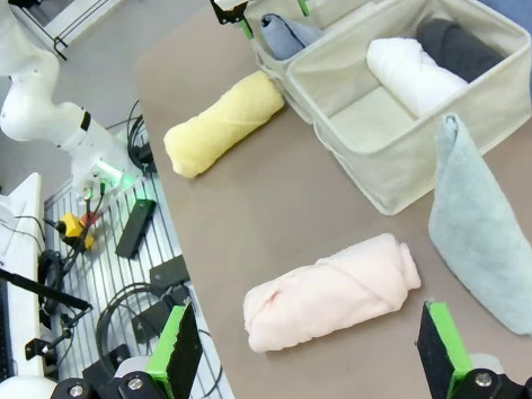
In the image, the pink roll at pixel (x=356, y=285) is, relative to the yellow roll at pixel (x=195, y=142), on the right.
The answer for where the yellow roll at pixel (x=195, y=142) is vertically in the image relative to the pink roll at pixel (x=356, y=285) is up.
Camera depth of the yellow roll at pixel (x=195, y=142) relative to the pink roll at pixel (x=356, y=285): farther.
